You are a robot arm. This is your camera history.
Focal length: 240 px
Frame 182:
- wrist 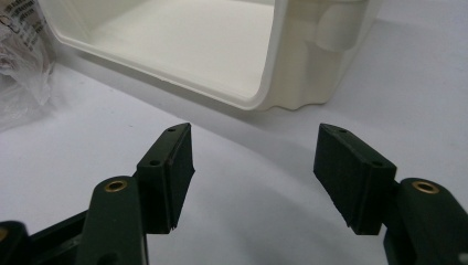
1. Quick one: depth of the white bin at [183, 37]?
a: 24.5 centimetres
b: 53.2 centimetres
a
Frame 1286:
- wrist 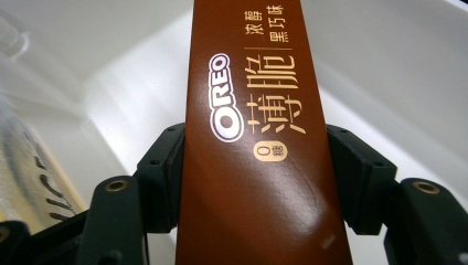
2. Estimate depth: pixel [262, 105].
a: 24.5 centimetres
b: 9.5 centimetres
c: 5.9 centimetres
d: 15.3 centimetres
b
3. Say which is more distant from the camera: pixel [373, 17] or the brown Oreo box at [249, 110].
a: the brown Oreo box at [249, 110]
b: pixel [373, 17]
b
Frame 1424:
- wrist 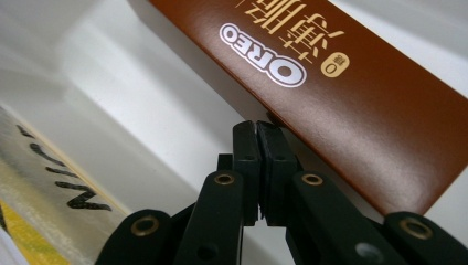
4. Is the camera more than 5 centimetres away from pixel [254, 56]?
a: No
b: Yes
b
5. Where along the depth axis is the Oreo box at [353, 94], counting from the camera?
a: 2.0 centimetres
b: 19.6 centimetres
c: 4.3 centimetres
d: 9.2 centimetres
d
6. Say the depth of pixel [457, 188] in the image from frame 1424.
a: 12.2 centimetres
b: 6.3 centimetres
a
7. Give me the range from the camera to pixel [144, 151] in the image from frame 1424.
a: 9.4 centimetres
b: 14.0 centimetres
b
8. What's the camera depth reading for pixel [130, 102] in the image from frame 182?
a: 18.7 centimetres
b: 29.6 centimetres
a
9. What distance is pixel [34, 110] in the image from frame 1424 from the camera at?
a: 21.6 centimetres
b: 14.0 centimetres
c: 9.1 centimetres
b
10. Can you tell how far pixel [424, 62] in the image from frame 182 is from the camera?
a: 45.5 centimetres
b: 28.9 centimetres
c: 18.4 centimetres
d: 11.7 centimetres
c
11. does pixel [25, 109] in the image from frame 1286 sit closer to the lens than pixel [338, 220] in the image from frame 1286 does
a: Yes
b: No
b
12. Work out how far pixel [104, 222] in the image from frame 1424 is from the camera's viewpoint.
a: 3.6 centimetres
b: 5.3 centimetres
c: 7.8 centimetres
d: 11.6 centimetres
c
